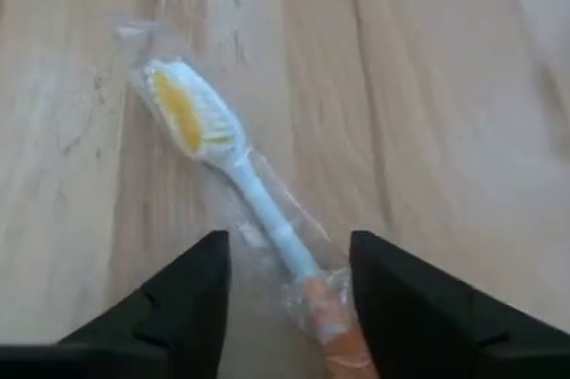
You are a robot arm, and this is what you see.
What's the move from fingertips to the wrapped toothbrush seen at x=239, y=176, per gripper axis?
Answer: 1.1 cm to the left, 1.6 cm up and 0.4 cm forward
